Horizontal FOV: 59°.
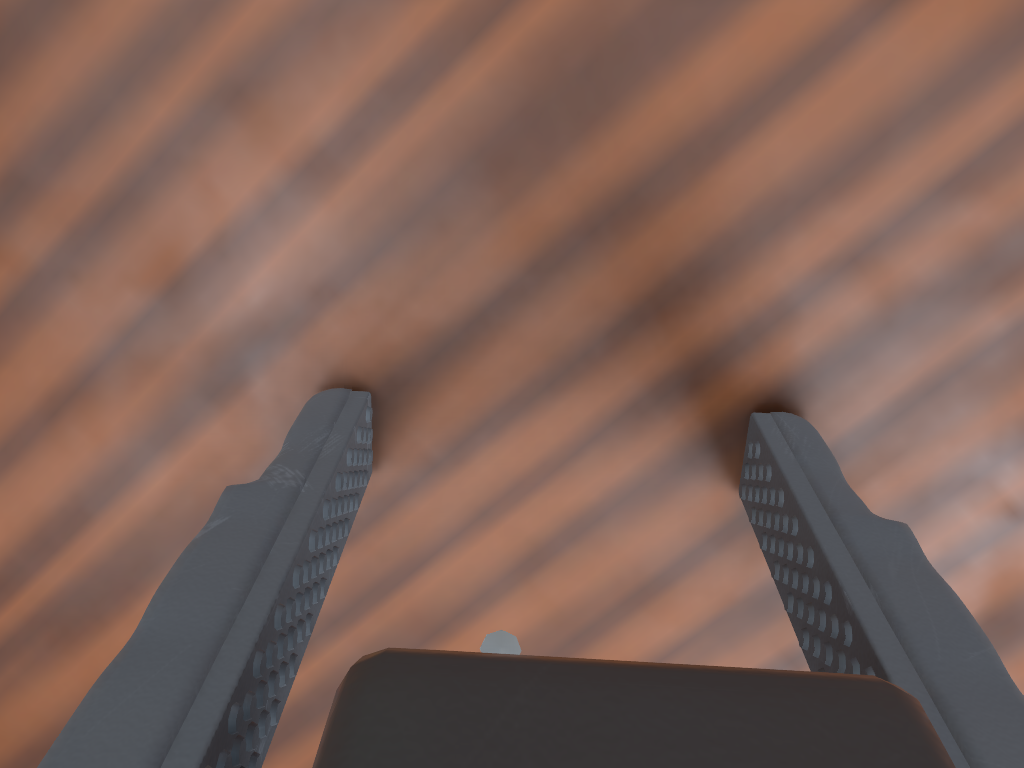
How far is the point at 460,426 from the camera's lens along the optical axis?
16.8 centimetres

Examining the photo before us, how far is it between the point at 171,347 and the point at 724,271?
0.098m

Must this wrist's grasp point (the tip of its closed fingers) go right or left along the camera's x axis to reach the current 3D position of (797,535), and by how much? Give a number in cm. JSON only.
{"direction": "right", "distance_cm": 3.3}

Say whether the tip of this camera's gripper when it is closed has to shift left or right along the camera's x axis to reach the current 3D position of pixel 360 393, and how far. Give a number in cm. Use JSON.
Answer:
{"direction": "left", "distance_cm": 3.5}

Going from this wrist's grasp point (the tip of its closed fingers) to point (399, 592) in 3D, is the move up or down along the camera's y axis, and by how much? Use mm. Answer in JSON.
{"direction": "down", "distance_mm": 31}

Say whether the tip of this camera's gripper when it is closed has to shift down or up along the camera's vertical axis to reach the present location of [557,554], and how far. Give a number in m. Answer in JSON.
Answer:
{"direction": "down", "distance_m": 0.022}

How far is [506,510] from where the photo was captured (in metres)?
0.174

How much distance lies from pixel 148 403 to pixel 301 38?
0.234ft

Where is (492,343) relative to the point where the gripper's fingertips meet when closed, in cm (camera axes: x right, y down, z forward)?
(-1.2, -1.8, -0.7)

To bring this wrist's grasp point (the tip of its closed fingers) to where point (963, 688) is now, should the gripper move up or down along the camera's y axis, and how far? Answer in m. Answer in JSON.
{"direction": "down", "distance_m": 0.021}

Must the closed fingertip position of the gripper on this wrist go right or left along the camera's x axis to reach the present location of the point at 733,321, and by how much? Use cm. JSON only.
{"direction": "right", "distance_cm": 3.0}

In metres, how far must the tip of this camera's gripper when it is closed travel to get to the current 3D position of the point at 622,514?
0.020

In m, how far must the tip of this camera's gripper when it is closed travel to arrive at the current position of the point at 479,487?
0.017

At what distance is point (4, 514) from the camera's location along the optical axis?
17.8cm

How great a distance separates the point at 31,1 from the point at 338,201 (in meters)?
0.055

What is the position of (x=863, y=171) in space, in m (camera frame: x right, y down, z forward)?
(0.057, -0.034, 0.148)

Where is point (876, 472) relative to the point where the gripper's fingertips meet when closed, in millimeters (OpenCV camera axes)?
(59, 6, 0)

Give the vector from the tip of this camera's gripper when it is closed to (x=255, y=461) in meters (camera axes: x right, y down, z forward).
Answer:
(-0.057, 0.004, 0.004)

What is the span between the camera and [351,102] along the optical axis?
0.147 meters

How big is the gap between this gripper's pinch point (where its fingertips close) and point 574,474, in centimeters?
0.7
